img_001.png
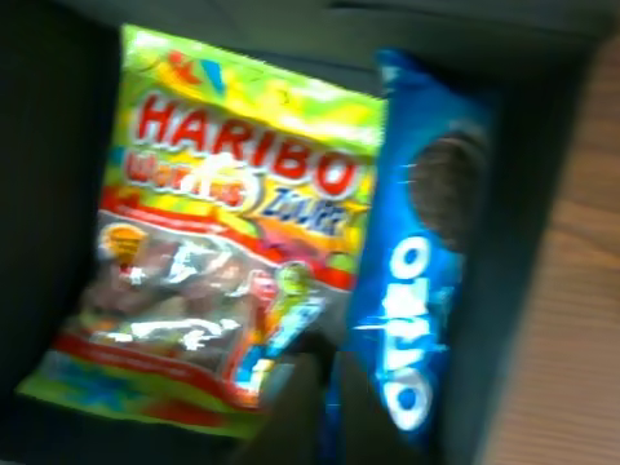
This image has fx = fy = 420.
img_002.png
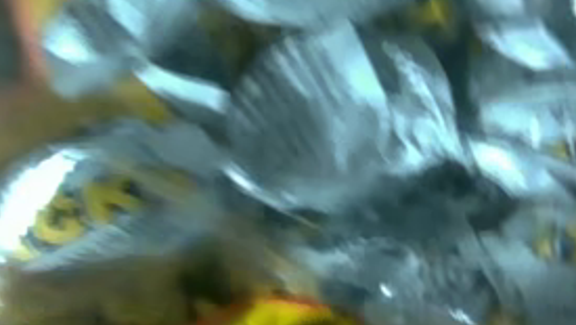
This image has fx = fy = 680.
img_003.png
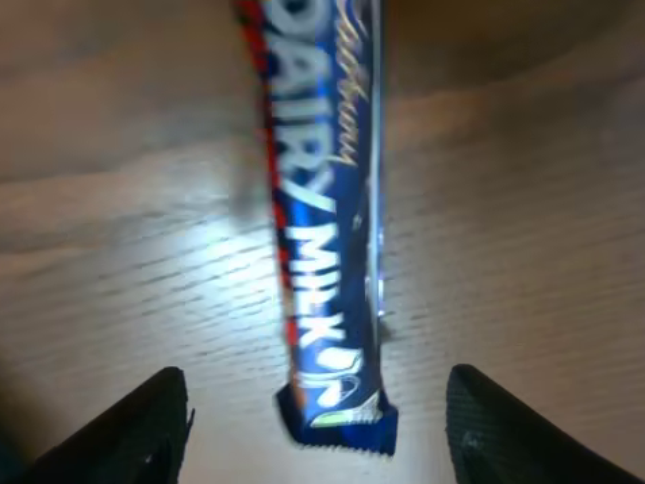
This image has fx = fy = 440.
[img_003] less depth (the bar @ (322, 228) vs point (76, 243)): the bar @ (322, 228)
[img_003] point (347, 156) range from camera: 8.1 centimeters
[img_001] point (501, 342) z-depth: 14.2 centimeters
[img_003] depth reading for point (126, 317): 13.5 centimeters
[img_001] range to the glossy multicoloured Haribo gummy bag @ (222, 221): 19.5 centimeters
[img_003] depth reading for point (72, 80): 9.8 centimeters
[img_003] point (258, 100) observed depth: 10.1 centimeters
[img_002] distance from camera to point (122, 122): 8.3 centimeters
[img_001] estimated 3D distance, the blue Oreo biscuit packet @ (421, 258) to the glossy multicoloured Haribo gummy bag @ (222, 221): 9.1 centimeters
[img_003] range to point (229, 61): 9.6 centimeters
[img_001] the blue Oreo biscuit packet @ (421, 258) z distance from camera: 16.7 centimeters
